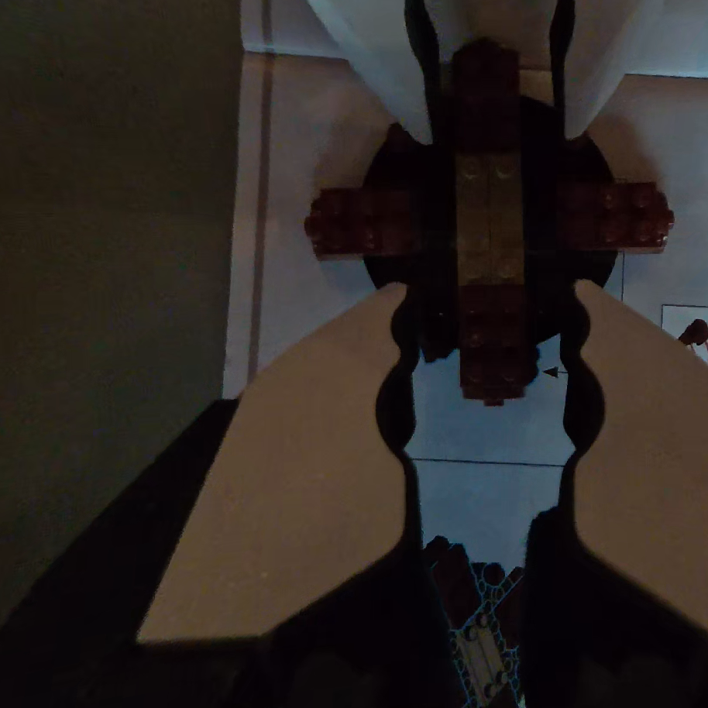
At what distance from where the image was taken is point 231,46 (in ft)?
0.553

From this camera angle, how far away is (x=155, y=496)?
85mm

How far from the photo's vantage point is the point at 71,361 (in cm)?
17.7

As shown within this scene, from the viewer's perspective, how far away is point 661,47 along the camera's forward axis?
0.142m

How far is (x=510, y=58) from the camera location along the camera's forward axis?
0.143 meters

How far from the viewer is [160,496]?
0.085m

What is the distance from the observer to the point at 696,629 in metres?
0.058

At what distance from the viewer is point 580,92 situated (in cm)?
12.0

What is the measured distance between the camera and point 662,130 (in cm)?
14.4

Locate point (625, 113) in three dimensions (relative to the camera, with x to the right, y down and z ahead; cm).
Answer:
(7.0, -6.1, 14.6)
